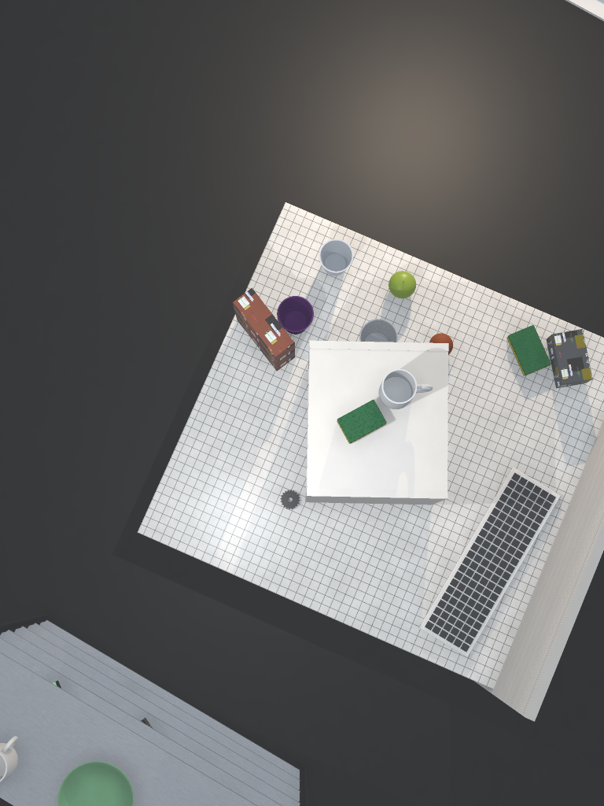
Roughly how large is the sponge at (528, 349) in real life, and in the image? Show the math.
Physical size ≈ 10.2 cm
Edge pixels: (520, 330), (537, 370)
Apparent size = √((537 - 520)² + (370 - 330)²) = 43 px
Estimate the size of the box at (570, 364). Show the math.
Physical size ≈ 12.3 cm
Edge pixels: (564, 332), (574, 384)
Apparent size = √((574 - 564)² + (384 - 332)²) = 53 px
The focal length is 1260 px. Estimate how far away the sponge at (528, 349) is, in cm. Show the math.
Distance = focal length · physical size / apparent size = 1260 · 10.2 / 43 = 298.9 cm
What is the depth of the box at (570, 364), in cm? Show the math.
Distance = focal length · physical size / apparent size = 1260 · 12.3 / 53 = 292.4 cm
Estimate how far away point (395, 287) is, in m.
2.965
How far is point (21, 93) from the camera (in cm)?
391.1
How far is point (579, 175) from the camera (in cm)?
388.5
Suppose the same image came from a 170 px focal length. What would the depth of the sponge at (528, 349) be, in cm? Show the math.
Distance = focal length · physical size / apparent size = 170 · 10.2 / 43 = 40.3 cm
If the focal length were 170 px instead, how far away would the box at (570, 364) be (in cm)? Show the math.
Distance = focal length · physical size / apparent size = 170 · 12.3 / 53 = 39.5 cm
